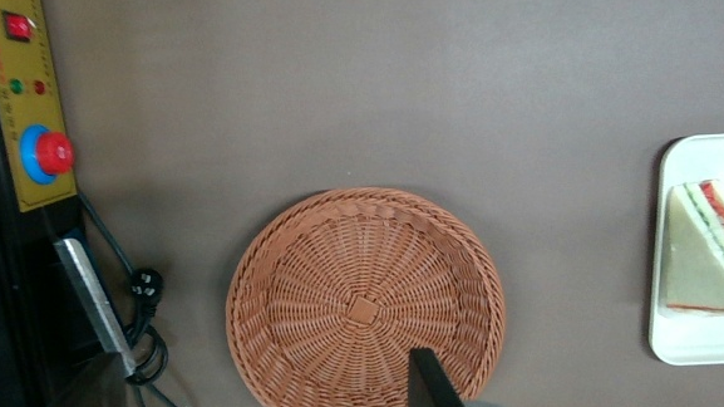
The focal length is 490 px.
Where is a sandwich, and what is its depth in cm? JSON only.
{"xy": [695, 255], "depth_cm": 49.9}
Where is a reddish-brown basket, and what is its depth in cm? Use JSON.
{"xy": [360, 276], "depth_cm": 54.0}
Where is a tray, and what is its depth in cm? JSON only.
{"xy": [686, 339], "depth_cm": 55.9}
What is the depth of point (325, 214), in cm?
51.2
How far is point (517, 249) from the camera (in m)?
0.547
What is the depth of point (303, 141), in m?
0.530
